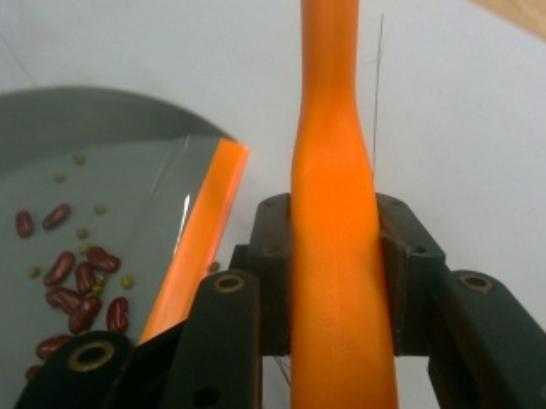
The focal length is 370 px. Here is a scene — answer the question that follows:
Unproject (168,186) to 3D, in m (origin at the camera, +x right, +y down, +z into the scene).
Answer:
(-0.055, -0.009, 0.201)

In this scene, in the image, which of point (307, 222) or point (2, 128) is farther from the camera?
point (2, 128)

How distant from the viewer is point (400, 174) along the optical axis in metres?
0.20

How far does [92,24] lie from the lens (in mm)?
270

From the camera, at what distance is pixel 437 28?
263 mm

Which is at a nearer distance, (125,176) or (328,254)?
(328,254)

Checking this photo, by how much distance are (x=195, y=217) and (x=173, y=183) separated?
0.03 meters

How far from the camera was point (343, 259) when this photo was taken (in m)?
0.08

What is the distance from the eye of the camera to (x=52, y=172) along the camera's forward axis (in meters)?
0.21

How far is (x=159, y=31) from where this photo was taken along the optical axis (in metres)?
0.27

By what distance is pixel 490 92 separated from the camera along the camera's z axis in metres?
0.23

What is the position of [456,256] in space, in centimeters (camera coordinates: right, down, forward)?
(9.0, 2.6, 17.6)

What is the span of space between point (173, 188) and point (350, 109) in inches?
4.66

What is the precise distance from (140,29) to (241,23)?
71 millimetres

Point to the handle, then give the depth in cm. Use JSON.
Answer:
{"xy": [336, 282], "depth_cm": 8.1}

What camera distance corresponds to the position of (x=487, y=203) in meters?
0.19

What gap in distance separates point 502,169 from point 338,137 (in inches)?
5.65

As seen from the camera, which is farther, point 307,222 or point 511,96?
point 511,96
